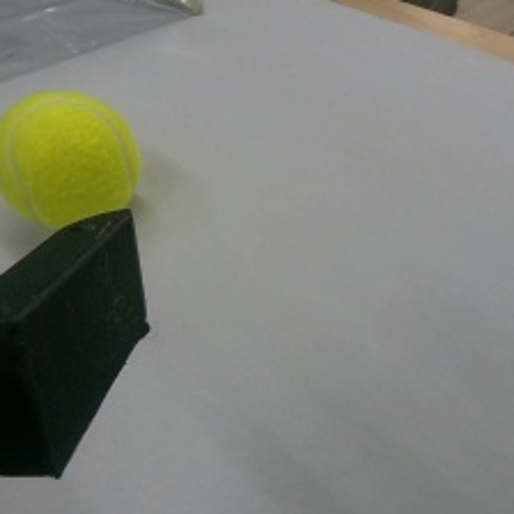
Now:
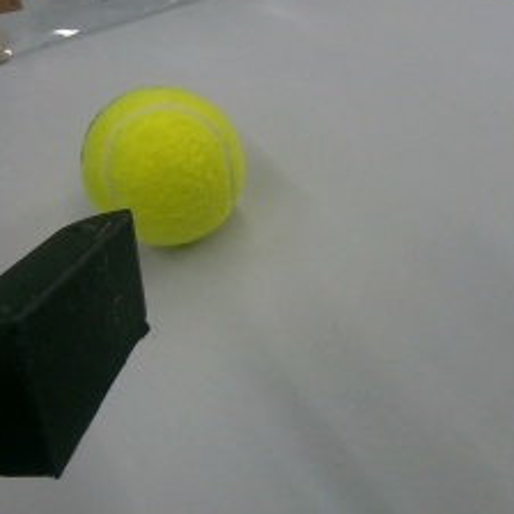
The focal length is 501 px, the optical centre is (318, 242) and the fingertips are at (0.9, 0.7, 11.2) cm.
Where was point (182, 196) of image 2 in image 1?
[82, 173]
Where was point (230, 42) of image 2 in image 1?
[130, 77]
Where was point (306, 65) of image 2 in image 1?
[200, 88]
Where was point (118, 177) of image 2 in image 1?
[22, 161]
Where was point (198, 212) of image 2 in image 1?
[99, 188]
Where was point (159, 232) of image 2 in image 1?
[65, 210]
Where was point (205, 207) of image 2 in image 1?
[105, 183]
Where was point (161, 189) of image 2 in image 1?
[62, 168]
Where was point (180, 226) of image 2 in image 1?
[84, 201]
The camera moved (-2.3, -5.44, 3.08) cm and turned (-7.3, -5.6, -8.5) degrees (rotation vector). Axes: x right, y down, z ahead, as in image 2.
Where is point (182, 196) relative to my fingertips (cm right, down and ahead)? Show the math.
In image 1: (82, 173)
Lens distortion: small
With the camera's turn undone = (82, 173) rotated by (7.3, 5.6, 8.5) degrees = (150, 80)
Shift in y = 80 - 196 = -116 px
Pixels from centre = 80 - 242 = -162 px
Depth = (focal length × move down - pixels from centre × move ahead) / shift = (501 × (-5.44) - (-162) × 3.08) / (-116) = (-2725.44 - (-498.96)) / (-116) = -2226.48 / (-116) = 19.2 cm
Right of the camera = (x - centre x) × depth / focal length = (182 - 318) × 19.2 / 501 = -5.2 cm
Down from the camera = (y - centre y) × depth / focal length = (196 - 242) × 19.2 / 501 = -1.8 cm
From the fingertips = (right, down, depth) - fingertips = (-5.2, -1.8, 19.2) - (0.9, 0.7, 11.2) = (-6.1, -2.5, 8.0) cm
If I closed now, would that point be between the fingertips? no
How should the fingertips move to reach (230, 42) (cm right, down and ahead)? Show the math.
In image 1: (130, 77)
Lens distortion: small
With the camera's turn undone = (130, 77) rotated by (7.3, 5.6, 8.5) degrees = (207, -15)
Shift in y = -15 - 42 = -57 px
Pixels from centre = -15 - 242 = -257 px
Depth = (focal length × move down - pixels from centre × move ahead) / shift = (501 × (-5.44) - (-257) × 3.08) / (-57) = (-2725.44 - (-791.56)) / (-57) = -1933.88 / (-57) = 33.9 cm
Right of the camera = (x - centre x) × depth / focal length = (230 - 318) × 33.9 / 501 = -6.0 cm
Down from the camera = (y - centre y) × depth / focal length = (42 - 242) × 33.9 / 501 = -13.5 cm
From the fingertips = (right, down, depth) - fingertips = (-6.0, -13.5, 33.9) - (0.9, 0.7, 11.2) = (-6.9, -14.2, 22.7) cm
If I closed now, would that point be between the fingertips? no
